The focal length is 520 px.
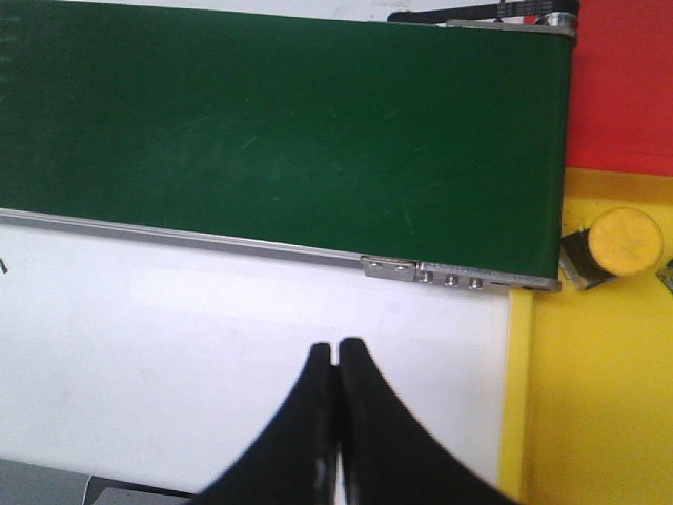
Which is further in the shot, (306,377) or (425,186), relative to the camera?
(425,186)

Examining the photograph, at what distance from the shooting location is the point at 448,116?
31.3cm

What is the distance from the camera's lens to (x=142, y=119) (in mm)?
331

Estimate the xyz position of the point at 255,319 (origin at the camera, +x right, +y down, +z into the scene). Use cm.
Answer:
(-5.6, 5.7, 37.1)

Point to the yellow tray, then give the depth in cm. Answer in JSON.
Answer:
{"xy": [589, 422], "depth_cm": 33.5}

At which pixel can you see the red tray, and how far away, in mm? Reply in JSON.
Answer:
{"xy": [623, 85], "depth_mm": 375}

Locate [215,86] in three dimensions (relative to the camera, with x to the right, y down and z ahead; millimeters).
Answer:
(-75, -98, 331)

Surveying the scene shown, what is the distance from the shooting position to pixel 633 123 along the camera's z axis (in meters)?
0.368

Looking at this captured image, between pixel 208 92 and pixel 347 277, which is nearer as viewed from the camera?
pixel 208 92

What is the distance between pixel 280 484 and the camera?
6.5 cm

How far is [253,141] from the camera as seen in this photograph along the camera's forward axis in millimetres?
321

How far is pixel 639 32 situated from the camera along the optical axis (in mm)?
381

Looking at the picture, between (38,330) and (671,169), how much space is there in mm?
448

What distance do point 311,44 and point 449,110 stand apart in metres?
0.097

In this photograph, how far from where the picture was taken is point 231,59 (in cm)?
33.3

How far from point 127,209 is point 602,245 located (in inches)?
10.83

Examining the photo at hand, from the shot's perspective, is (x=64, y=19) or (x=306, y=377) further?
(x=64, y=19)

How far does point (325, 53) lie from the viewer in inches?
12.91

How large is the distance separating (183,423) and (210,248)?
0.123m
